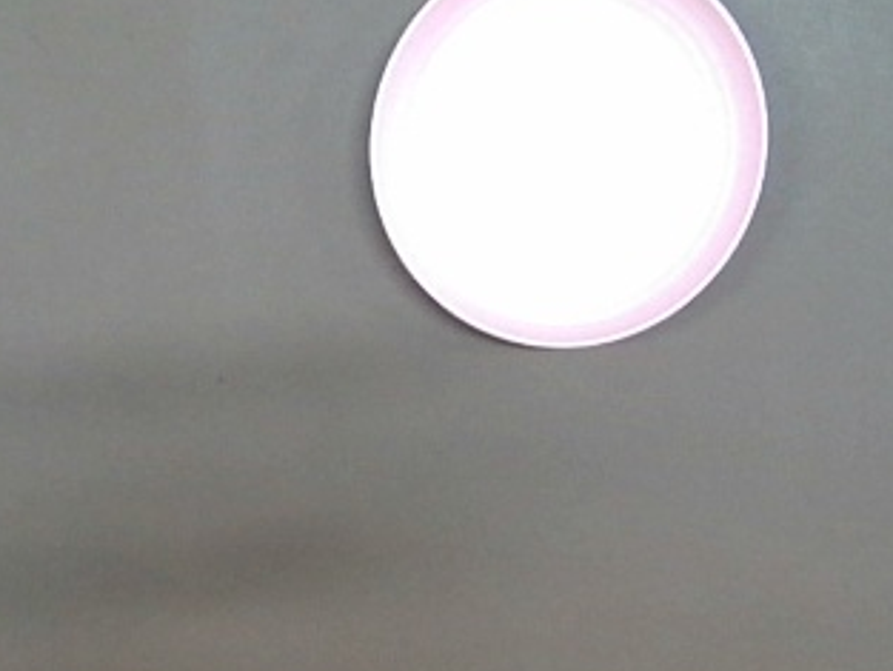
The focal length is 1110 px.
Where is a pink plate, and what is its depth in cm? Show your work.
Position in the image: (572, 95)
Endpoints: (372, 142), (766, 142)
Span in the image = 766 - 372 = 394 px
Real span: about 19.6 cm
Distance = focal length * real span / span in the image = 1110 * 19.6 / 394 = 55.2 cm
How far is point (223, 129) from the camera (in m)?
0.57
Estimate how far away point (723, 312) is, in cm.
58.6
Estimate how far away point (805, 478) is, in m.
0.61
